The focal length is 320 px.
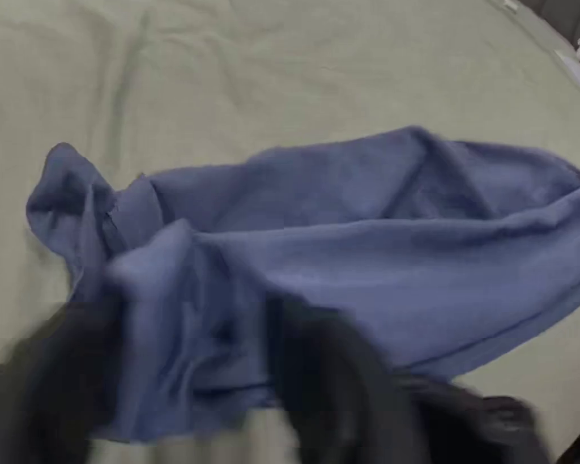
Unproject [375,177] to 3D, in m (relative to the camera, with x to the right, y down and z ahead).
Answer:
(0.055, -0.032, 0.201)

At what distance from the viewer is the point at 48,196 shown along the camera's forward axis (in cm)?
13.1

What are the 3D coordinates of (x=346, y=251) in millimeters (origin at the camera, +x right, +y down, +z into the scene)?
(31, 11, 176)

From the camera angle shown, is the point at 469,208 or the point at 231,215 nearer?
the point at 231,215

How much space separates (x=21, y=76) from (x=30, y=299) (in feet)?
0.621

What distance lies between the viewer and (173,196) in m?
0.155

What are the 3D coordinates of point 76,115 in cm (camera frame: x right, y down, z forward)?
(-13.6, -7.2, 16.5)

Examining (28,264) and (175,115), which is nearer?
(28,264)

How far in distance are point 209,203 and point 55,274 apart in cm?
8.6

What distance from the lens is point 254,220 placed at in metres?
0.175

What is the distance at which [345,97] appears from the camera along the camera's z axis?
235 millimetres

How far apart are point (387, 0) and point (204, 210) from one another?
0.437 m

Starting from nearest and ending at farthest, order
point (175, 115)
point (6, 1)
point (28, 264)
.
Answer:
1. point (28, 264)
2. point (175, 115)
3. point (6, 1)

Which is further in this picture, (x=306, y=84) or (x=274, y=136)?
(x=306, y=84)

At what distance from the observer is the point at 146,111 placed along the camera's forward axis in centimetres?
18.1

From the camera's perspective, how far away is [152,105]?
0.185m

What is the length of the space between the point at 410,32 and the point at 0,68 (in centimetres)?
44.9

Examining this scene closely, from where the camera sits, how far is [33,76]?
6.75 inches

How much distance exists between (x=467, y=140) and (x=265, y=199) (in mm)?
184

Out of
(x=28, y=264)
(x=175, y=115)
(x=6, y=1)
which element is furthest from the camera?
(x=6, y=1)

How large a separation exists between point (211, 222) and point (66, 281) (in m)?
0.079

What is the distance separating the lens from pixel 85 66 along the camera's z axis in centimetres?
18.9

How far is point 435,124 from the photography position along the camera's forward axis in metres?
0.246
